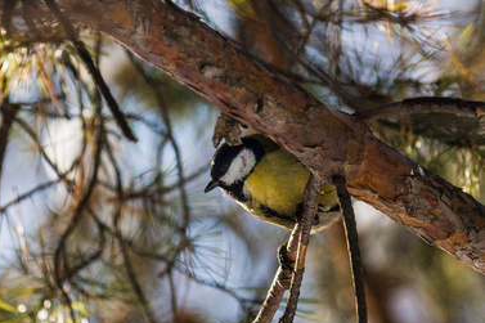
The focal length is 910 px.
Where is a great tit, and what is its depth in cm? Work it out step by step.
Position in the image: (269, 183)
Edges: (215, 153), (337, 218)
Size in the image = sqrt((337 - 215)^2 + (218 - 153)^2) = 138 px
Actual size ≈ 8.8 cm
Distance from the camera = focal length * actual size / size in the image = 910 * 8.8 / 138 = 58.0 cm
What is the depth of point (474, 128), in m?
0.621
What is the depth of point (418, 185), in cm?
48.4
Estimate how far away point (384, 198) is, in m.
0.485
